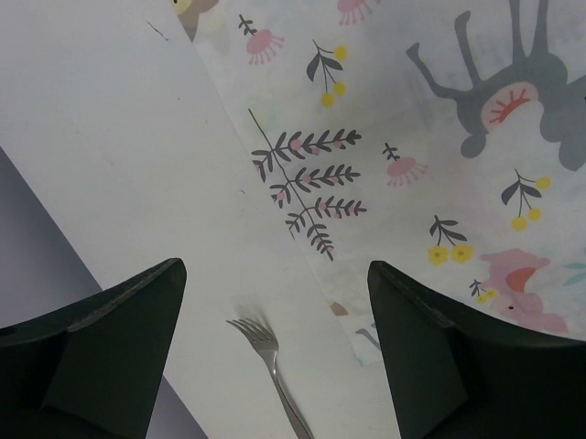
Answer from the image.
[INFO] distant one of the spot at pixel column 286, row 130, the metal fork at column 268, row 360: the metal fork at column 268, row 360
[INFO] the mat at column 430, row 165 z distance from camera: 21.2 centimetres
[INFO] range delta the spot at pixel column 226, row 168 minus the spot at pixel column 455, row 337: 17.9 centimetres
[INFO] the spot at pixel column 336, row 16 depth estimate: 19.1 centimetres
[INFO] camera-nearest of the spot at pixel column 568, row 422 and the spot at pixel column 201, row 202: the spot at pixel column 568, row 422
